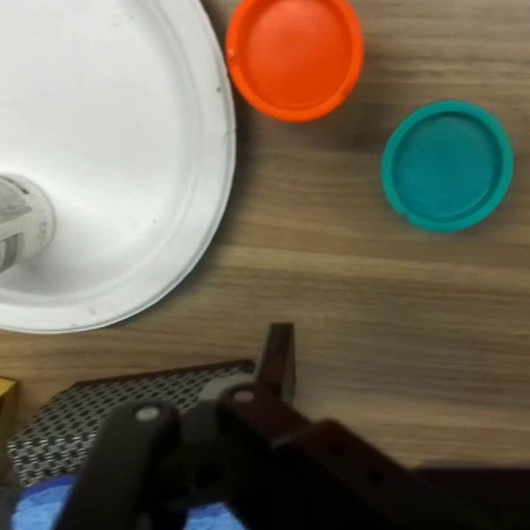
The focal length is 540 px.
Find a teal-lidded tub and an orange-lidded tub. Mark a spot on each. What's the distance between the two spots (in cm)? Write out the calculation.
Teal-lidded tub: pixel (446, 166), depth ≈ 21.5 cm
Orange-lidded tub: pixel (294, 59), depth ≈ 20.4 cm
Offset across the image ≈ 7.1 cm
Depth offset = 21.5 - 20.4 = 1.1 cm
Total distance = √(offset across the image² + depth offset²) = √(7.1² + 1.1²) = 7.2 cm
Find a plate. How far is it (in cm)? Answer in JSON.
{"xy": [116, 110], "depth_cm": 26.3}
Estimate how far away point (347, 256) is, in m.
0.283
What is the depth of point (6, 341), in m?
0.315
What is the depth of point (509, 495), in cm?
8.9
